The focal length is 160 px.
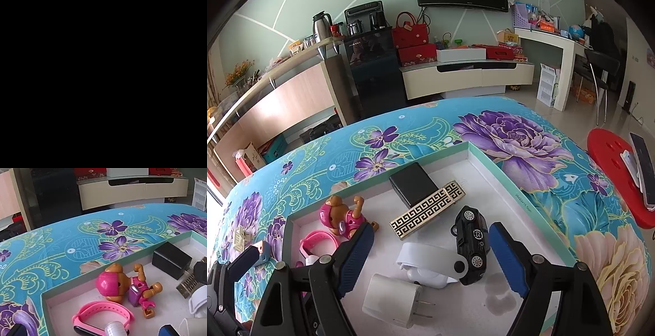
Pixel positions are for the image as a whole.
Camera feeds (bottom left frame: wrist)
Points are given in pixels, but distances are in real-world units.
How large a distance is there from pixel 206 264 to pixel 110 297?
11.5 centimetres

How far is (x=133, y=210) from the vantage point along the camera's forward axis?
40.9cm

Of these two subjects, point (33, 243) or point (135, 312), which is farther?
point (33, 243)

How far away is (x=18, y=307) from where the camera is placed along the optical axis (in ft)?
0.648

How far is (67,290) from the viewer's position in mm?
196

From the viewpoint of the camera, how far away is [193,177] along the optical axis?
1885 mm

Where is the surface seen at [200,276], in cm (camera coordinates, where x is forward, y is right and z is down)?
(12.5, 9.0, 1.9)

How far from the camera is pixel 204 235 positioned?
315 mm

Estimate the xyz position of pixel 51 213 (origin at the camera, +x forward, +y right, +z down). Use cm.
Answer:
(119.1, -40.8, -31.6)

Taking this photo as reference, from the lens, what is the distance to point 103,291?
0.181m

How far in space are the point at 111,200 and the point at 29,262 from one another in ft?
3.981

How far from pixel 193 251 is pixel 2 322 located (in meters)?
0.343

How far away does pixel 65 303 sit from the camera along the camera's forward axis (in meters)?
0.197

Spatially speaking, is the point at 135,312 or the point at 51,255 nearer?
the point at 135,312

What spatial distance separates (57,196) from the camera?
3.753 feet

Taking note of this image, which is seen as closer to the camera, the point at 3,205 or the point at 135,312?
the point at 135,312

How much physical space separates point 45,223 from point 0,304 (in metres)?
1.101
